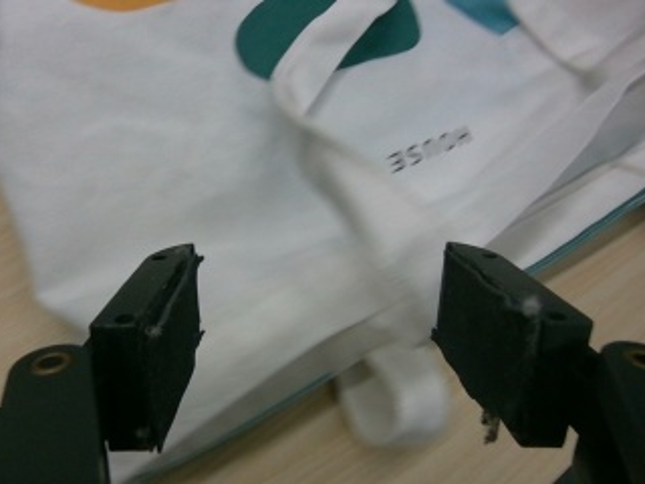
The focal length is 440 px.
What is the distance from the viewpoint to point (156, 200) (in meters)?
0.202

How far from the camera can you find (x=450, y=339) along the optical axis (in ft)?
0.318

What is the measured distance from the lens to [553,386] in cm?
7.4

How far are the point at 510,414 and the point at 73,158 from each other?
0.210 meters

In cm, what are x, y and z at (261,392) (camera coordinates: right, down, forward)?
(-2.4, 5.7, 16.5)

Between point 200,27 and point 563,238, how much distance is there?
0.728ft

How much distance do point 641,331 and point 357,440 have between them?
13.7 centimetres

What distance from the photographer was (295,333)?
0.557ft

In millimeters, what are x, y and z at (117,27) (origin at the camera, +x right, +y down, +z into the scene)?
(-113, -119, 232)

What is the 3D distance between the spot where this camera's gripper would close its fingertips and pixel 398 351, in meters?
0.083

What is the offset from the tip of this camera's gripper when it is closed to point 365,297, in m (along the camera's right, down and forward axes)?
(0.017, 0.015, 0.065)

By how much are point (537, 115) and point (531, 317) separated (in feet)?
0.686

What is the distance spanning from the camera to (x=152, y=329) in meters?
0.070

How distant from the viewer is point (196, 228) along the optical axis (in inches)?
7.92

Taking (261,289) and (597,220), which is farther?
(597,220)

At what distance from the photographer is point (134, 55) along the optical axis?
229 mm

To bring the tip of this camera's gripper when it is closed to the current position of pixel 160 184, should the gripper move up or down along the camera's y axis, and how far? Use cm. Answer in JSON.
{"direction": "up", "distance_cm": 3.5}

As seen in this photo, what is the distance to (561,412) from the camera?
0.075m

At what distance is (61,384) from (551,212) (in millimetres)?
229

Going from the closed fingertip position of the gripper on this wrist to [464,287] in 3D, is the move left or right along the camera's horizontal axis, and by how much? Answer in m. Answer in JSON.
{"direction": "right", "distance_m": 0.029}

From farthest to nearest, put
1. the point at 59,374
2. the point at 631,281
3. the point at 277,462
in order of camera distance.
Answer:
the point at 631,281 > the point at 277,462 > the point at 59,374

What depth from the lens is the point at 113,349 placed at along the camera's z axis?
0.215 feet

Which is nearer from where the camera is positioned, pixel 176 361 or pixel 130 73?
pixel 176 361

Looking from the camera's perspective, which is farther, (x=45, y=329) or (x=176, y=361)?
(x=45, y=329)

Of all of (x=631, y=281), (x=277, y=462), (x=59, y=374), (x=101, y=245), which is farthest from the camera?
(x=631, y=281)

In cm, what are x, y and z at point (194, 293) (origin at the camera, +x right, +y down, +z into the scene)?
(-2.8, 1.1, 9.3)

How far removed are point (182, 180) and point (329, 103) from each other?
85 mm
